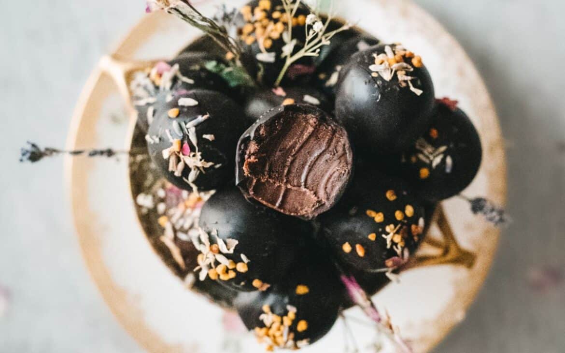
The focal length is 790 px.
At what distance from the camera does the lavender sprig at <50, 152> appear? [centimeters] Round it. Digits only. 23
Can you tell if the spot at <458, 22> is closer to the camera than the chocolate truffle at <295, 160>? no
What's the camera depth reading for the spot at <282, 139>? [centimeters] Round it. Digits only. 21
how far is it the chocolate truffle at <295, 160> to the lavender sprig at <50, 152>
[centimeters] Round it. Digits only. 7
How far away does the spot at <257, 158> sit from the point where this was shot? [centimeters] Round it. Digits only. 21
